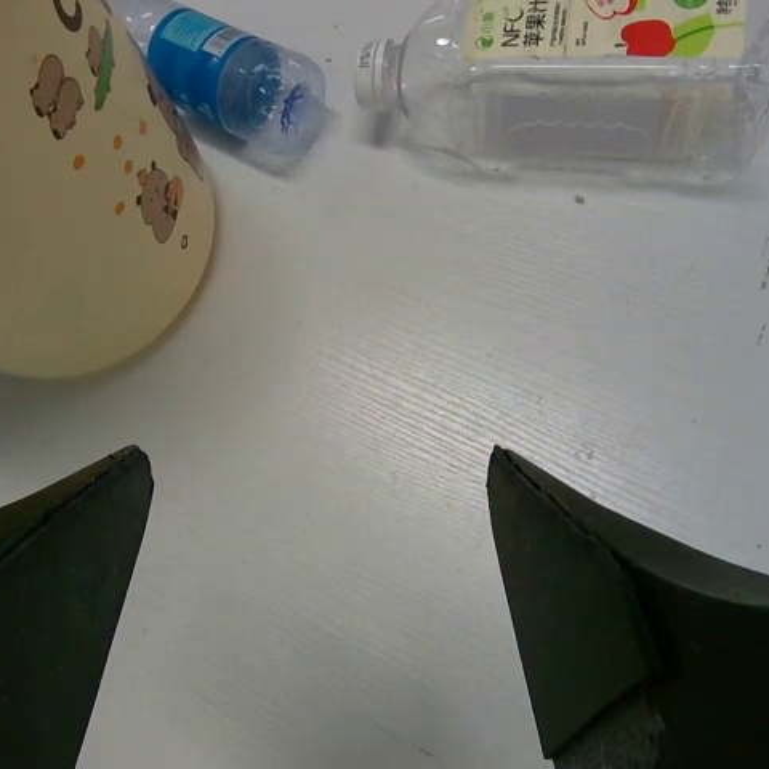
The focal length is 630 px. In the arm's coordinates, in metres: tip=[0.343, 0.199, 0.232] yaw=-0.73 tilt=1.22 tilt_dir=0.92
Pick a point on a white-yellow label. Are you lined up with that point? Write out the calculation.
White-yellow label: pixel (502, 28)
Going straight down, the gripper lands at: (414, 543)
Gap right in the picture ≈ 0.065 m
Gap up in the picture ≈ 0.261 m
Picture right, in the arm's axes = (cos(yaw), sin(yaw)) = (cos(-0.73), sin(-0.73)) = (0.745, -0.667)
Picture up, in the arm's axes = (-sin(yaw), cos(yaw)) = (0.667, 0.745)
Move = gap right * picture right + gap up * picture up = 0.065 * (0.745, -0.667) + 0.261 * (0.667, 0.745) = (0.223, 0.151) m
Goal = tip + move = (0.343, 0.199) + (0.223, 0.151) = (0.566, 0.350) m
Distance to move = sqrt(0.223^2 + 0.151^2) = 0.269 m
Lined up (within 0.02 m)? 0.269 >= 0.02, so no
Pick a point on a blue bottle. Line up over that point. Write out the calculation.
Blue bottle: pixel (257, 88)
Going straight down, the gripper lands at: (414, 543)
Gap right in the picture ≈ -0.083 m
Gap up in the picture ≈ 0.273 m
Picture right, in the arm's axes = (cos(yaw), sin(yaw)) = (cos(-0.73), sin(-0.73)) = (0.745, -0.667)
Picture up, in the arm's axes = (-sin(yaw), cos(yaw)) = (0.667, 0.745)
Move = gap right * picture right + gap up * picture up = -0.083 * (0.745, -0.667) + 0.273 * (0.667, 0.745) = (0.120, 0.259) m
Goal = tip + move = (0.343, 0.199) + (0.120, 0.259) = (0.463, 0.458) m
Distance to move = sqrt(0.120^2 + 0.259^2) = 0.285 m
Already lined up (within 0.02 m)? 0.285 >= 0.02, so no
